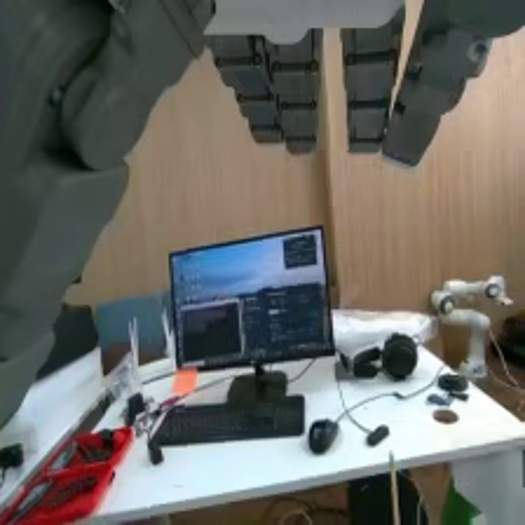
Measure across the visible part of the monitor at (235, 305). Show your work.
Real size: about 52.7 cm
Edge pixels: (175, 311), (327, 297)
Size in the image = sqrt((327 - 175)^2 + (311 - 297)^2) = 153 px
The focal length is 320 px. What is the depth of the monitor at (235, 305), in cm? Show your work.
Depth = focal length * real size / size in the image = 320 * 52.7 / 153 = 110.2 cm
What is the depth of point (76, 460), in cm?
88.9
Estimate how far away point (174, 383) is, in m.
1.09
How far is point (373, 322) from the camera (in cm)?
114.8
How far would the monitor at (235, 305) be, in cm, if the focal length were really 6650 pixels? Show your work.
Depth = focal length * real size / size in the image = 6650 * 52.7 / 153 = 2290.6 cm
